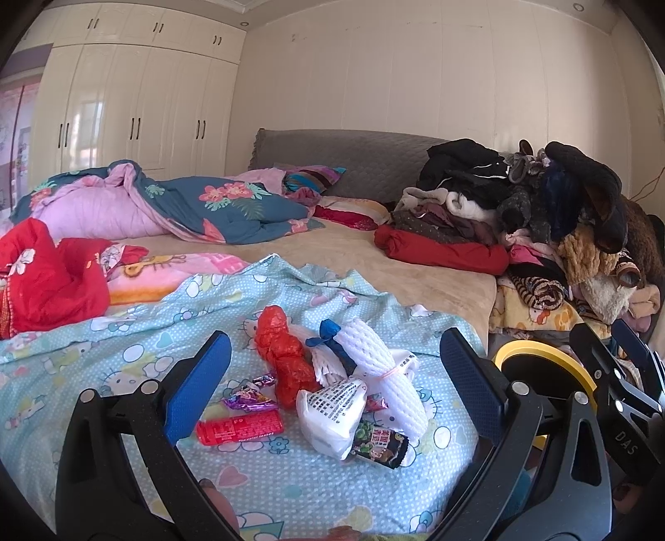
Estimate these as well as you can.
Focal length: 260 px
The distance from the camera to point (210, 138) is 2.45 metres.
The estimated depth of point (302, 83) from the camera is 1.96 metres.
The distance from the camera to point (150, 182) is 0.88 metres.
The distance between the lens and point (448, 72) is 1.31 metres.
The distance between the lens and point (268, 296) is 0.47 metres.
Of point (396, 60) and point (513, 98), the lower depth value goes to point (513, 98).
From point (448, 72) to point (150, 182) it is 1.98 metres.
